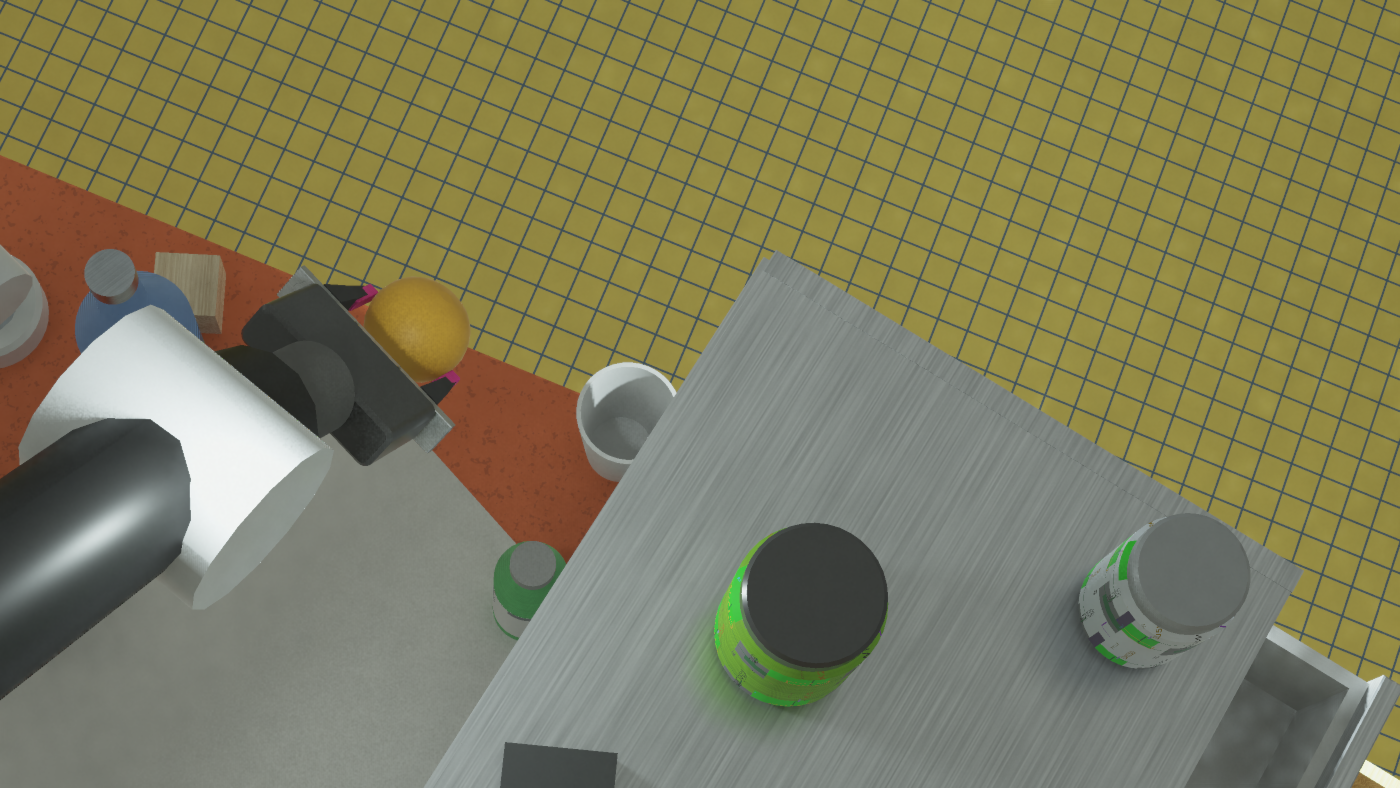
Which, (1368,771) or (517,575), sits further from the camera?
(517,575)

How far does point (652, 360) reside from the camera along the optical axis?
2764 mm

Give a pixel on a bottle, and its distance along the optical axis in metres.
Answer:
[523, 584], 1.619 metres

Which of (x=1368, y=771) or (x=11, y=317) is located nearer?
(x=1368, y=771)

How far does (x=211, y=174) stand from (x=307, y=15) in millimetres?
217

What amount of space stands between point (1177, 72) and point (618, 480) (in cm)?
134.0

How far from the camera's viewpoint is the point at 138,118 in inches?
109.65

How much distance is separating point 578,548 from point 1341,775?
40.8cm

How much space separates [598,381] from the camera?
1.731 meters

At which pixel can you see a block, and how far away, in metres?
(197, 285), 1.773 metres

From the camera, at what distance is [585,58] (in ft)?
9.349

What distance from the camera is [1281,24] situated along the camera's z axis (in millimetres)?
2936

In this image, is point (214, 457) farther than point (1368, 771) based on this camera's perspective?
No

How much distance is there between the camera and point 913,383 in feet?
4.267

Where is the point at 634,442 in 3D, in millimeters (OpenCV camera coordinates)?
(-47, 35, 1813)

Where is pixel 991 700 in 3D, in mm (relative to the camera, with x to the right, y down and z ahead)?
(147, 154, 1261)

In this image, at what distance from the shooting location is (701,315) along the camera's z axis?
2783 mm

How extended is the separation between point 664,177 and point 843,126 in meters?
0.216

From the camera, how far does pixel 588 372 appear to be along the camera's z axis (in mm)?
2754
